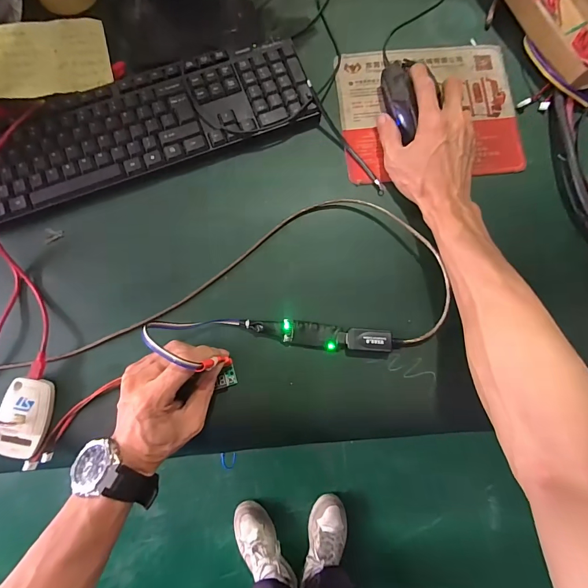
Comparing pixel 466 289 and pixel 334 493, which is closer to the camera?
pixel 466 289

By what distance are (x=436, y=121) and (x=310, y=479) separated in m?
1.06

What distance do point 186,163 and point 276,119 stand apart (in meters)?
0.12

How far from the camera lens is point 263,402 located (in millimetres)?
409

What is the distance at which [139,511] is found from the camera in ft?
3.46

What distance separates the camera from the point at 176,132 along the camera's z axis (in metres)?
0.39

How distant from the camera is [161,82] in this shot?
39.9 cm

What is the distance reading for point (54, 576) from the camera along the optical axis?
27.5 centimetres

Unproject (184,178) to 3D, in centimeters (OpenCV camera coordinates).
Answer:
(-13.0, -13.8, 40.4)

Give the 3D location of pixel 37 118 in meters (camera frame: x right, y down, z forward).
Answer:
(-0.294, -0.202, 0.384)

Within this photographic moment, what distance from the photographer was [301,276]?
41.1 centimetres

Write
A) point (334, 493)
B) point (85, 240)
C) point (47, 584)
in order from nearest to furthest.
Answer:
point (47, 584) < point (85, 240) < point (334, 493)

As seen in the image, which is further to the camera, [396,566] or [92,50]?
[396,566]

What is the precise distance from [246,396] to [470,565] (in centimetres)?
119.0

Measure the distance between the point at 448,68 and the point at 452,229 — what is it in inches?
9.74

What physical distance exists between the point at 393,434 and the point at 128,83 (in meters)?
0.51

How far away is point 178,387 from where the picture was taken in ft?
1.00

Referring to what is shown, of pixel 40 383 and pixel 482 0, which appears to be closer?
pixel 40 383

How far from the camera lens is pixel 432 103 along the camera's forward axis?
1.214ft

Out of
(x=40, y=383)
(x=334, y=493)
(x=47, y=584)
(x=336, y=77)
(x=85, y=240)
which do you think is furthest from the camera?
(x=334, y=493)

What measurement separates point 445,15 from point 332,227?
337mm

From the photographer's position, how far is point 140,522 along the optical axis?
105.6 cm

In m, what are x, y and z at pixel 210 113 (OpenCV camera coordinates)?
(-0.099, -0.213, 0.399)
